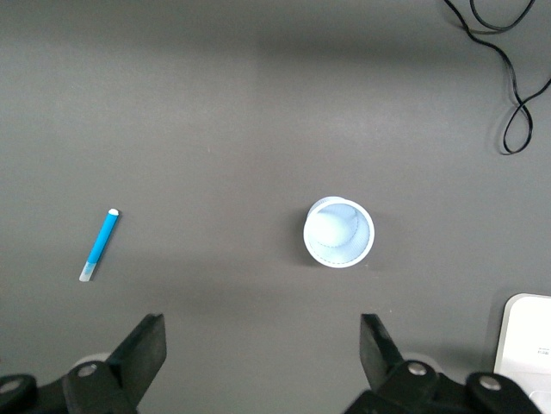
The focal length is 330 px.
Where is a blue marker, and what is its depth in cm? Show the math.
Location: (100, 244)
Opposite edges: (83, 281), (115, 208)
Apparent size = sqrt((115 - 83)^2 + (281 - 208)^2) = 80 px
True size: about 13.9 cm
Depth = focal length * true size / apparent size = 330 * 13.9 / 80 = 57.3 cm
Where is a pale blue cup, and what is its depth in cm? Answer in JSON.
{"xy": [339, 231], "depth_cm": 52.6}
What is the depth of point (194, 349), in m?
0.569
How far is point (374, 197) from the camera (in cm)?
52.2
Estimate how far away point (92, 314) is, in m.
0.572
